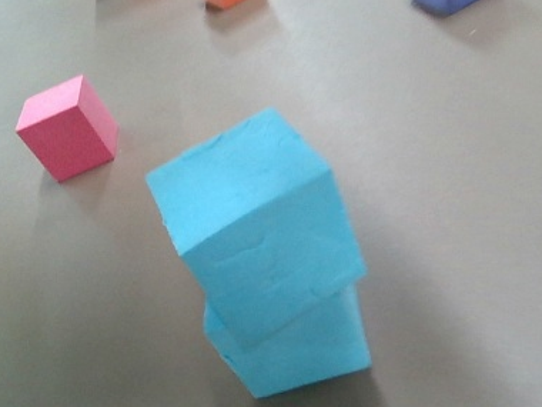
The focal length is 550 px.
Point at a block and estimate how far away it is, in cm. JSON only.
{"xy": [67, 127], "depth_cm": 47.3}
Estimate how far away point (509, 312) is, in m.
0.272
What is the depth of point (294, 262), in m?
0.212
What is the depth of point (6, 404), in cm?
33.8
